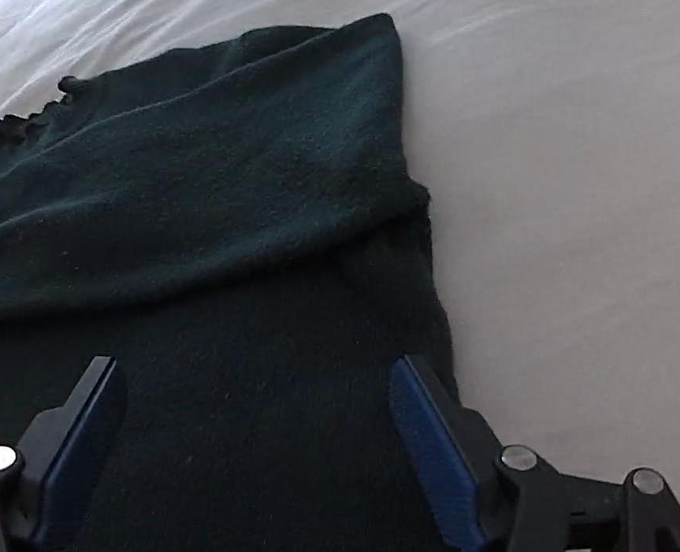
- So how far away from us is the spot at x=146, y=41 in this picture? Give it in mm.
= 324
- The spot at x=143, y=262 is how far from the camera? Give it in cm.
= 18.3
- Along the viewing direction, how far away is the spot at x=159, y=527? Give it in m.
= 0.127
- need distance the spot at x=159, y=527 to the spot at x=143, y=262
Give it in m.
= 0.105
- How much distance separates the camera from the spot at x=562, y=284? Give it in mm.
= 141
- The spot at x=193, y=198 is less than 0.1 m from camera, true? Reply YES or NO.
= NO
